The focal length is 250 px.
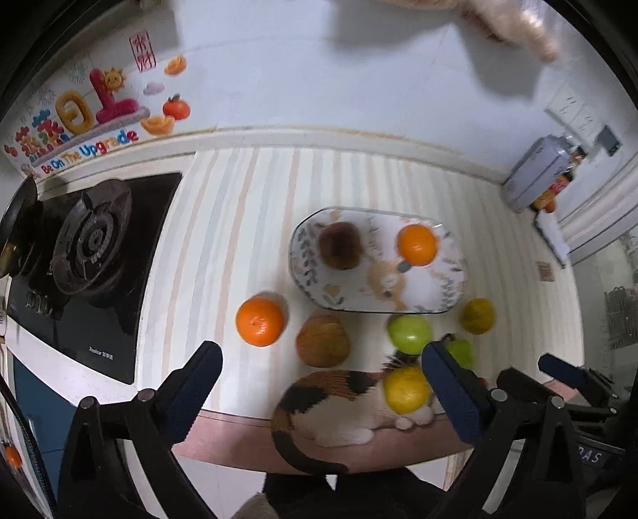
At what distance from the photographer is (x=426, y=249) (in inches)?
12.67

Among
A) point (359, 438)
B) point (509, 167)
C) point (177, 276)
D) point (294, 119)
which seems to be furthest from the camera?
point (509, 167)

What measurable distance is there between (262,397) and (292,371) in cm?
5.6

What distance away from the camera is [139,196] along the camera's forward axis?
0.38 m

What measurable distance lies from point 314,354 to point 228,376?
0.13 metres

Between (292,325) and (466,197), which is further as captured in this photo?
(466,197)

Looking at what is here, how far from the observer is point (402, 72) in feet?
0.90

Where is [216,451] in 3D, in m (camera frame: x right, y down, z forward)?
(-0.146, 0.252, 0.251)

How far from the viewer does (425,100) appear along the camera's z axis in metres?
0.32

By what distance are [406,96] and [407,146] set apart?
113 mm

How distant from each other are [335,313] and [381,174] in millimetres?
278

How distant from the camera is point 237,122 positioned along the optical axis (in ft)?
1.26

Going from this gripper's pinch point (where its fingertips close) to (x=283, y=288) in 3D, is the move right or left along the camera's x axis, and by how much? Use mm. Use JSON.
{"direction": "left", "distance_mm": 53}

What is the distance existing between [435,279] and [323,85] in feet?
1.20

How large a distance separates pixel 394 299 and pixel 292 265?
15.0 cm

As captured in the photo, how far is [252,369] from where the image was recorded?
30.1 cm

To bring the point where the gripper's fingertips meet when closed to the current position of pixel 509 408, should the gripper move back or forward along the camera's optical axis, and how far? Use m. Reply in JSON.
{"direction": "back", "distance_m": 0.076}

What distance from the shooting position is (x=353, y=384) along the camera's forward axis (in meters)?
0.30

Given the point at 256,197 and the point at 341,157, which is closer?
the point at 256,197

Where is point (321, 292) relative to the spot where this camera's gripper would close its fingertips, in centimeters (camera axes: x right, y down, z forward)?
(0.1, -0.6, 19.8)

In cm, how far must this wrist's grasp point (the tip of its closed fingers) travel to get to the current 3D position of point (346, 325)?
20.8

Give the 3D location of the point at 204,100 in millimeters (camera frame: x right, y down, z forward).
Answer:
(-209, -308, 322)

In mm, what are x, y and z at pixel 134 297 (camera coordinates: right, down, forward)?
(-302, 42, 313)

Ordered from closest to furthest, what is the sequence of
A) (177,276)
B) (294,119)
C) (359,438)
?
1. (359,438)
2. (177,276)
3. (294,119)

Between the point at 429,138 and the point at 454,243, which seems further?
the point at 429,138

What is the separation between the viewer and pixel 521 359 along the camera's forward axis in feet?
1.06

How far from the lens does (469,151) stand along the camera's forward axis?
1.361ft
